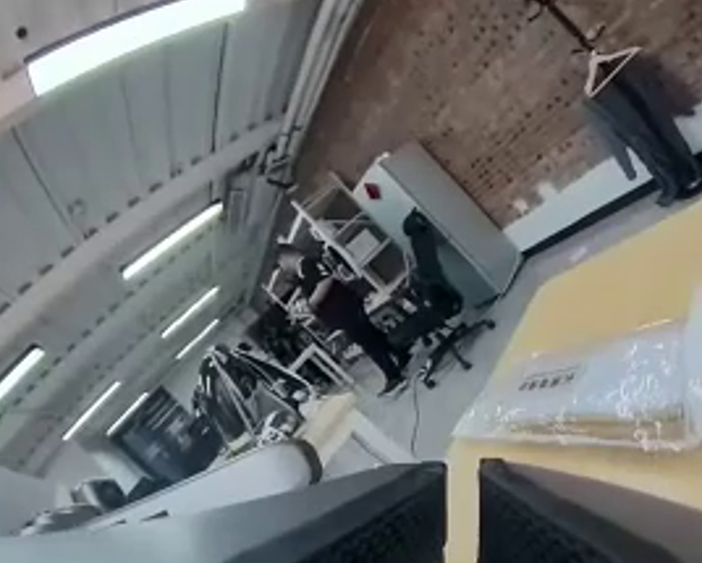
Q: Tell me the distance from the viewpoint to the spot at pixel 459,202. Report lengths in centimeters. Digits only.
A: 321.0
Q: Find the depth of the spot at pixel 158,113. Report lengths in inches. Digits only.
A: 113.7
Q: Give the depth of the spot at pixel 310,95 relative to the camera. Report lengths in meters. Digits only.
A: 3.593
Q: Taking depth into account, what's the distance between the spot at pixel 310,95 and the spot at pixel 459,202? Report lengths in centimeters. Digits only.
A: 175.0
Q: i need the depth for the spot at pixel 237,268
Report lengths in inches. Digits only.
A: 232.1
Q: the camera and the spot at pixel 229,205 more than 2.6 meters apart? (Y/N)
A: Y
